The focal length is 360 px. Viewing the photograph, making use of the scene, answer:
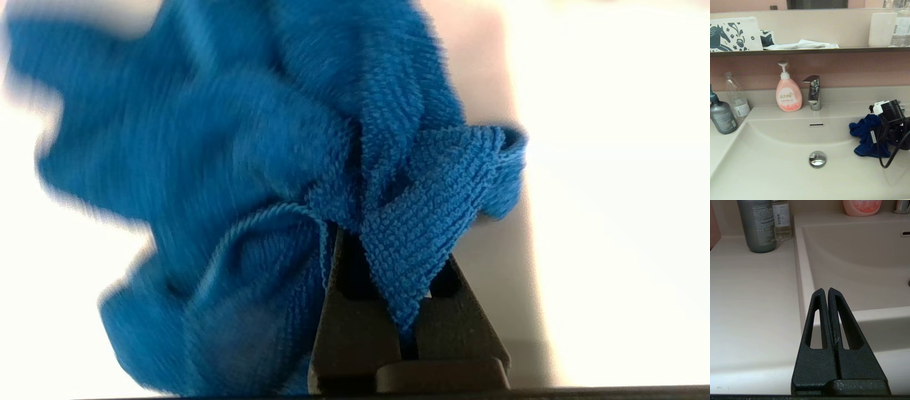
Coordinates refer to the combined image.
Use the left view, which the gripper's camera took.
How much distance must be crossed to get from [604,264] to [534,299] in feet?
0.144

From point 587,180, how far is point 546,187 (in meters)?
0.025

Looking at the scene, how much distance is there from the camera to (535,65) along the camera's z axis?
0.182 m

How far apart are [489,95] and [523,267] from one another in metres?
0.084

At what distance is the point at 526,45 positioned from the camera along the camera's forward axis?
0.182 meters

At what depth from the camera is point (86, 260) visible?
0.176m

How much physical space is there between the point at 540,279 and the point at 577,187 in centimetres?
5.2

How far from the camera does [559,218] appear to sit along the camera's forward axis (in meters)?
0.174

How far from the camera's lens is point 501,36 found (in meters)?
0.180

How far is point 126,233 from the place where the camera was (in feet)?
0.584

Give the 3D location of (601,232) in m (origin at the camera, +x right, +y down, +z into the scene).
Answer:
(0.122, 0.015, 0.178)

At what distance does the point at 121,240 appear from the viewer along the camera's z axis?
0.178 metres

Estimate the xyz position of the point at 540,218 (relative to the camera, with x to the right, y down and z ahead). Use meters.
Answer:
(0.089, 0.008, 0.172)

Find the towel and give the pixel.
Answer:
[389,182]

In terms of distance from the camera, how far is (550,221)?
0.173 m
